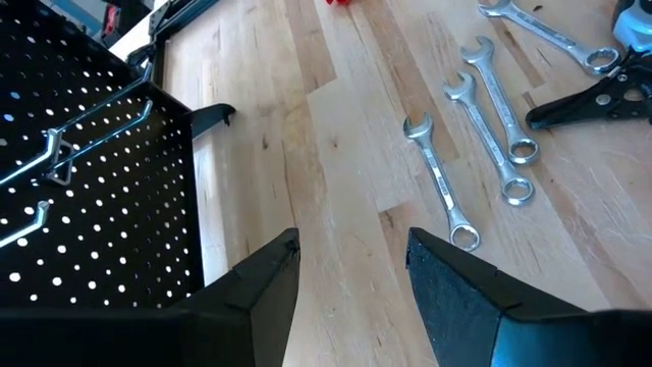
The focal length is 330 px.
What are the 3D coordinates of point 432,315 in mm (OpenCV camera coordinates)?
(28, 34, 87)

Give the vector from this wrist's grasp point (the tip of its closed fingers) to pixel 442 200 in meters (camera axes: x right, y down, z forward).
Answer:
(0.089, -0.007, 0.175)

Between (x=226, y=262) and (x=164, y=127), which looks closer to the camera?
(x=226, y=262)

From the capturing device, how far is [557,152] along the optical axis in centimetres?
25.5

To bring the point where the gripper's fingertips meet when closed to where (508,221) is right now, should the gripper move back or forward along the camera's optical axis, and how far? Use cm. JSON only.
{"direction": "forward", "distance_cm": 14.6}

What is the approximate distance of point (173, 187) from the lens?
0.40m

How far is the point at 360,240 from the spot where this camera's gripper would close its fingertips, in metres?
0.20

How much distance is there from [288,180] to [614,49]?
12.24 inches

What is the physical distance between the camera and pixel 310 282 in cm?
32.1

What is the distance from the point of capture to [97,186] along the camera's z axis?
11.98 inches

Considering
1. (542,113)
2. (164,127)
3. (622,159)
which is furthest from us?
(164,127)

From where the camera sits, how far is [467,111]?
30.2 centimetres

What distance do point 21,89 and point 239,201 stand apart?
8.77 inches

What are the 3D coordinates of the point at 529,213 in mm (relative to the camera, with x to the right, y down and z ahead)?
(154, 21, 251)

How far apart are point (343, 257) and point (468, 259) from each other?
0.24m

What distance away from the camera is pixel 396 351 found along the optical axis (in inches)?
10.34

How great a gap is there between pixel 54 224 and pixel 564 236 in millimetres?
385

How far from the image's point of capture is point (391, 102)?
347 mm

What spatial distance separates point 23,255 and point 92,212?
64 mm

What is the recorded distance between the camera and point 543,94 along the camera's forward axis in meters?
0.28

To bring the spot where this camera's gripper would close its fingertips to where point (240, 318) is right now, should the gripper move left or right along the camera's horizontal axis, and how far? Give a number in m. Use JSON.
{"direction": "left", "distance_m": 0.024}

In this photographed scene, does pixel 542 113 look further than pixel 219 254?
No

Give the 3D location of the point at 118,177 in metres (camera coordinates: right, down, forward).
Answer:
(-0.211, -0.009, 0.330)

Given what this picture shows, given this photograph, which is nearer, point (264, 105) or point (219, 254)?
point (219, 254)

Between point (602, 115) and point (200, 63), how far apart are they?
1.824 ft

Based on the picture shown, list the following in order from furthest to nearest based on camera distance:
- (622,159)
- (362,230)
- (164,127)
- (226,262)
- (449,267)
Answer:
(164,127) → (226,262) → (362,230) → (622,159) → (449,267)

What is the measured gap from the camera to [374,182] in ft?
1.06
